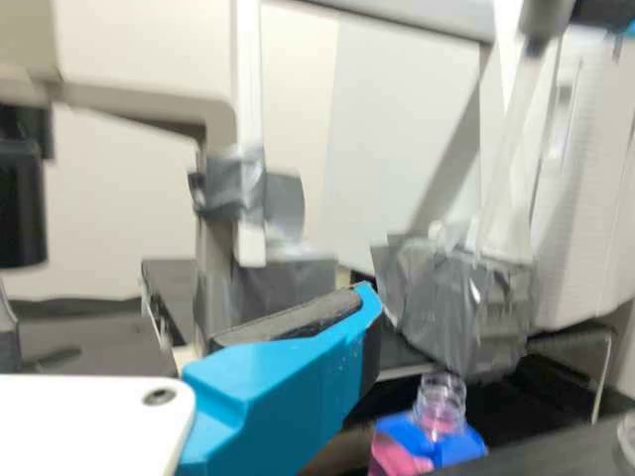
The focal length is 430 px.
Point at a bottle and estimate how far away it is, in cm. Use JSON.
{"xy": [422, 440], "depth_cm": 32.4}
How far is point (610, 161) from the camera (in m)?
0.487
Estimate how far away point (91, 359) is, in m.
0.353
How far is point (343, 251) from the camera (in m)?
0.696
